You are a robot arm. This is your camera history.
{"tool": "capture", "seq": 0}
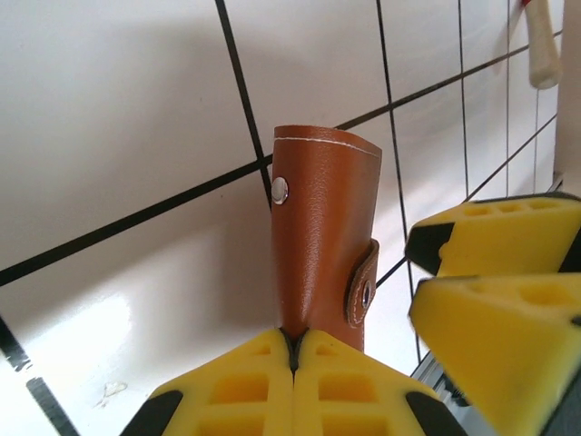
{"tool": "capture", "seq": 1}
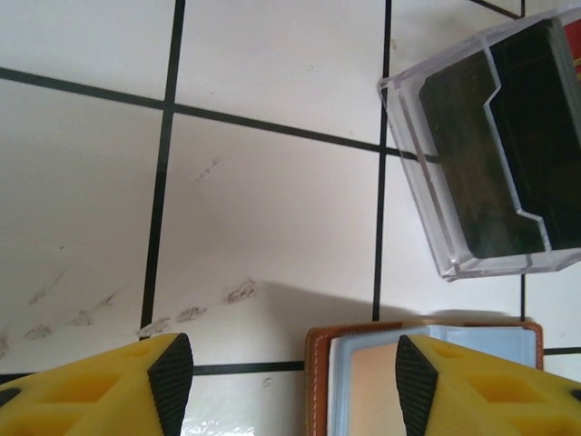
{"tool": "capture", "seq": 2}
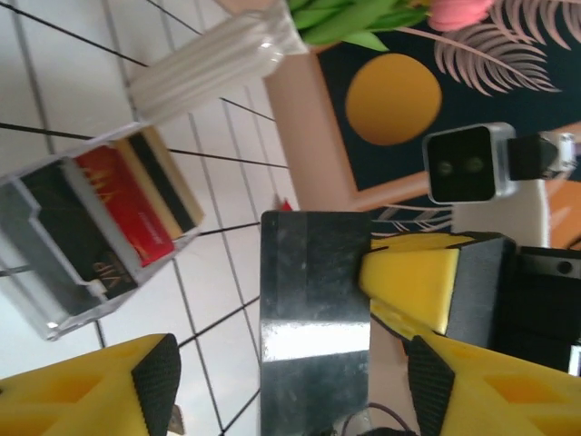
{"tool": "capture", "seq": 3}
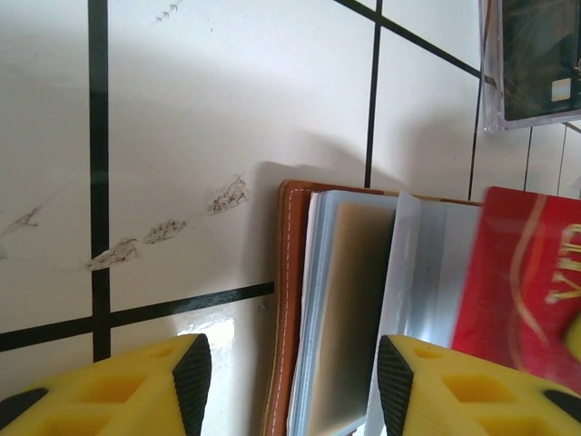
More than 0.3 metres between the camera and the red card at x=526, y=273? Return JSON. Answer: {"answer": false}
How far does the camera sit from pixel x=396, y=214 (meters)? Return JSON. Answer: {"answer_m": 0.14}
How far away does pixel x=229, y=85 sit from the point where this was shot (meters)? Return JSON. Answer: {"answer_m": 0.10}
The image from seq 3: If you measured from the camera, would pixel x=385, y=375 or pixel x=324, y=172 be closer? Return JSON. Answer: {"answer": "pixel x=385, y=375"}
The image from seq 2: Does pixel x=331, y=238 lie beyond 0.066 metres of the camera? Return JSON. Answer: {"answer": true}
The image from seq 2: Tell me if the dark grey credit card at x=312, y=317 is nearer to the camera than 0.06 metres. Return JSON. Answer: {"answer": false}
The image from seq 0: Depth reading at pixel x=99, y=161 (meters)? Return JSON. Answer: {"answer_m": 0.11}
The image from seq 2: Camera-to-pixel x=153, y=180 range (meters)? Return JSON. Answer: {"answer_m": 0.27}
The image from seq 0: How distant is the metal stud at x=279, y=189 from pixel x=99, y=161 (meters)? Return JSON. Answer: {"answer_m": 0.06}
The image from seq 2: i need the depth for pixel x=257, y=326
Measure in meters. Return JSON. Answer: {"answer_m": 0.47}
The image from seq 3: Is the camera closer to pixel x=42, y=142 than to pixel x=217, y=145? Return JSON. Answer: {"answer": true}
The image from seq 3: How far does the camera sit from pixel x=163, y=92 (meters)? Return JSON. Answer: {"answer_m": 0.09}
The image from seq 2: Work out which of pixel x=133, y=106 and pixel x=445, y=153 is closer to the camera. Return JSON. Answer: {"answer": "pixel x=445, y=153"}
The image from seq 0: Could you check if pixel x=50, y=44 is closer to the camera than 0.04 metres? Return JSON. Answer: {"answer": false}
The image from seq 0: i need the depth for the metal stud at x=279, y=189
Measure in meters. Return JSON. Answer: {"answer_m": 0.09}
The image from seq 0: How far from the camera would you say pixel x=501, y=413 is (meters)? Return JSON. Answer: {"answer_m": 0.08}
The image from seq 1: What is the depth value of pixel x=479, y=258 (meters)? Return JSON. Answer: {"answer_m": 0.18}
